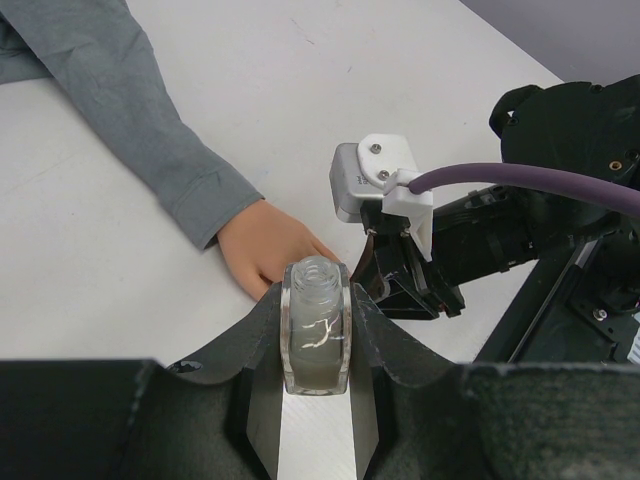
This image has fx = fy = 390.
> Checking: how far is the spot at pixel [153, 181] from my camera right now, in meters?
0.379 m
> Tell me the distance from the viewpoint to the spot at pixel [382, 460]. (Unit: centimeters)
6.8 cm
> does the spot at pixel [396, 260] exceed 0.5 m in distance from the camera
no
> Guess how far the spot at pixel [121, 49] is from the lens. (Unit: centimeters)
39.3 cm
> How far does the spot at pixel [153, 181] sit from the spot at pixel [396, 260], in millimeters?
261 mm
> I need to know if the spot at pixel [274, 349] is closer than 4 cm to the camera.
no
